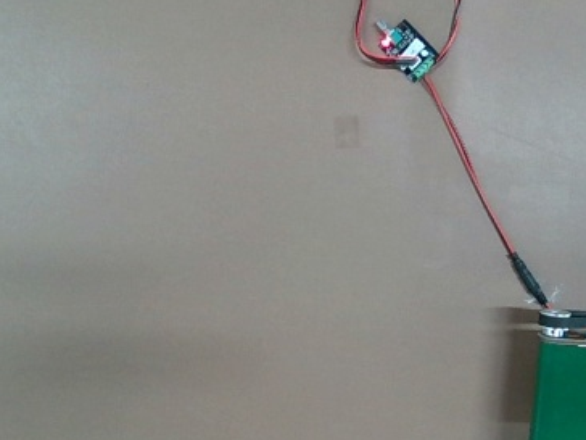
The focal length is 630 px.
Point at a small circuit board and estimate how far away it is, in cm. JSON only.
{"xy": [403, 41], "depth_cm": 58.1}
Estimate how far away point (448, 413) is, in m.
0.630
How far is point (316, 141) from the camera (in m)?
0.595
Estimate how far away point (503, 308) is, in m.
0.620
